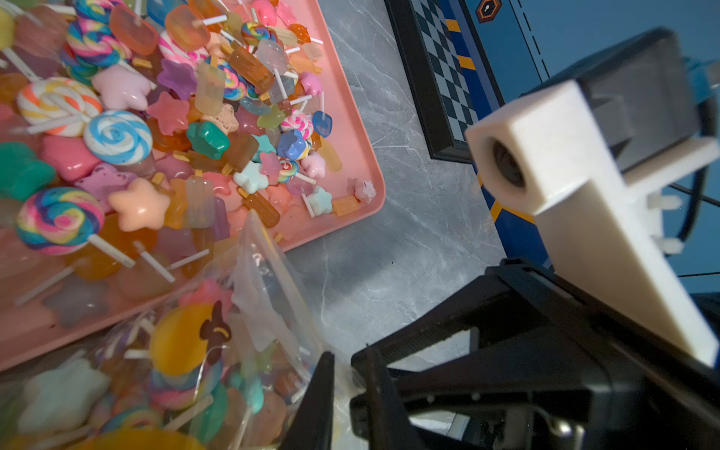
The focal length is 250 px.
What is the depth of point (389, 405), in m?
0.068
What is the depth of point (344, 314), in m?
0.214
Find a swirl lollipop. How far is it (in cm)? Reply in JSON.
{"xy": [118, 138], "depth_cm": 12.7}
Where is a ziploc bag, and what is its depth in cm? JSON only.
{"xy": [196, 375], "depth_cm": 10.3}
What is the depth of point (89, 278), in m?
0.118
